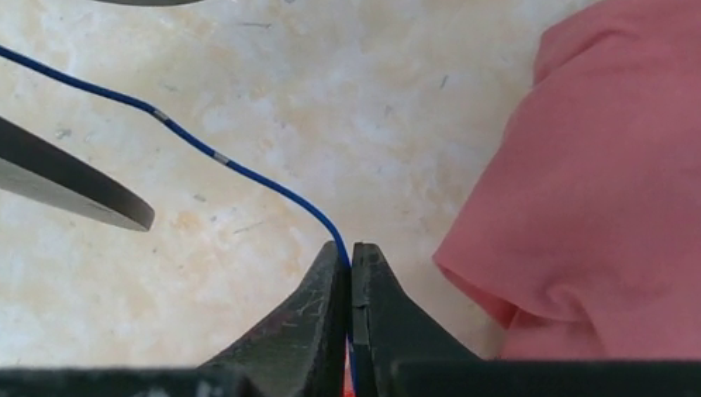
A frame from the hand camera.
depth to pixel x=220, y=331	31.8 cm
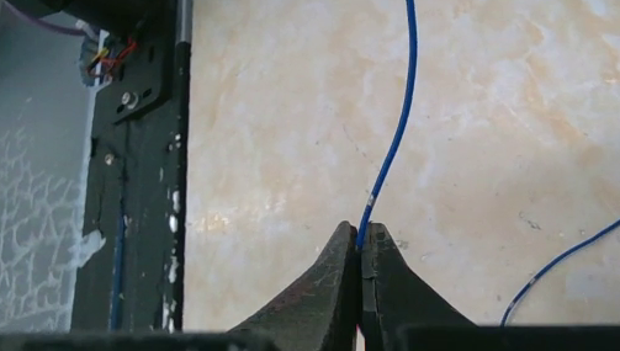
depth to pixel x=515, y=131	22.6 cm
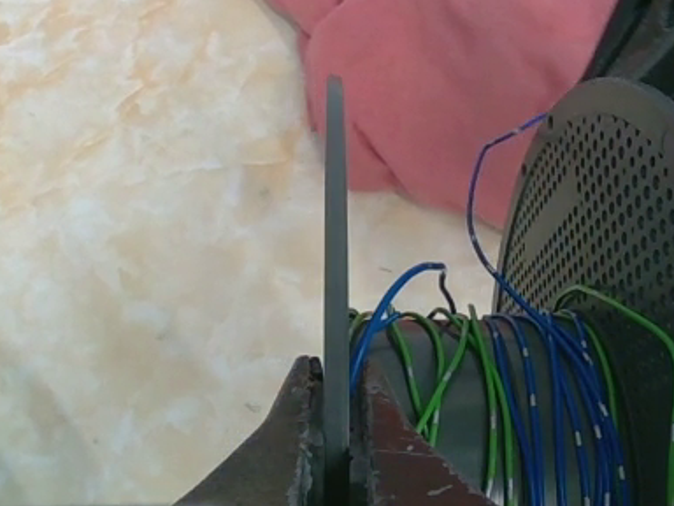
depth to pixel x=325, y=16	41.4 cm
